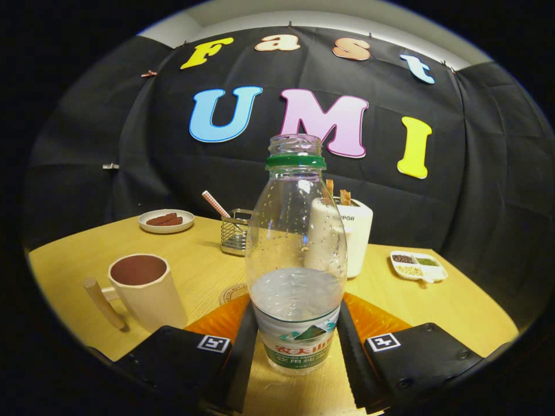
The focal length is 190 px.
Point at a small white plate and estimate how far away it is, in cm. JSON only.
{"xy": [155, 229], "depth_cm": 44.3}
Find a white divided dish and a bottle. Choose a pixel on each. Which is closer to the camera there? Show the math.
White divided dish: pixel (415, 270), depth ≈ 37.5 cm
Bottle: pixel (296, 241), depth ≈ 9.2 cm
Compare the depths: 9.2 < 37.5
Closer: bottle
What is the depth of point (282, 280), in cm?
9.3
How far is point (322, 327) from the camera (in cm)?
9.7
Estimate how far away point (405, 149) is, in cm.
59.8
